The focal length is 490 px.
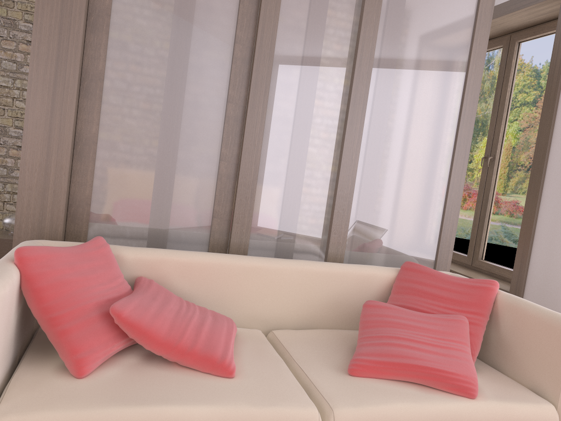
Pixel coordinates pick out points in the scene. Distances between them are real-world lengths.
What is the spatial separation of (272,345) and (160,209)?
88 cm

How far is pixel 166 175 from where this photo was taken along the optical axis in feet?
8.07

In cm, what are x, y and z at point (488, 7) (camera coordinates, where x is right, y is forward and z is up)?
(118, 276, 115)

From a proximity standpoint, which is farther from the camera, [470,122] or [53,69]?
[470,122]

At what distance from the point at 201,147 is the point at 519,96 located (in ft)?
10.8

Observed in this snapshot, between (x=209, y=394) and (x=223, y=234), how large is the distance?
1.12 meters

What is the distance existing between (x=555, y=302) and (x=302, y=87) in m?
2.40

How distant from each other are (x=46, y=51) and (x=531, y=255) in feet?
11.4

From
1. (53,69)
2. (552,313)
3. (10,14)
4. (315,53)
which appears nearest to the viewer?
(552,313)

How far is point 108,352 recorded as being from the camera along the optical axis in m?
1.66

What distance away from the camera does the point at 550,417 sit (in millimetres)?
1853

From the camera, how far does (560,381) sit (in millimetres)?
1909

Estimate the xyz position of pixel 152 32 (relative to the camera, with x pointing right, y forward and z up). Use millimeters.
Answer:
(-624, 2359, 863)

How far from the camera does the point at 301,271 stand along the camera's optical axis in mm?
2356

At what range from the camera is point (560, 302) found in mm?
3387

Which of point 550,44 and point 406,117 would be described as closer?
point 406,117

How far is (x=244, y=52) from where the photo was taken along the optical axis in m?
2.49

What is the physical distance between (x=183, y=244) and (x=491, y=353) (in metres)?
1.59

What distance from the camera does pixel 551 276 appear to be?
348 centimetres

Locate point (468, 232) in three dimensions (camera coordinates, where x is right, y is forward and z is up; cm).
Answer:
(188, 486, -22)

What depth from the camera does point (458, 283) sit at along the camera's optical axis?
2339mm

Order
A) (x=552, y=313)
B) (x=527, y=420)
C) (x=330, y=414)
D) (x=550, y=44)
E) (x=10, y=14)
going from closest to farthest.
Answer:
(x=330, y=414)
(x=527, y=420)
(x=552, y=313)
(x=550, y=44)
(x=10, y=14)

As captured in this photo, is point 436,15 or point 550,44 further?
point 550,44
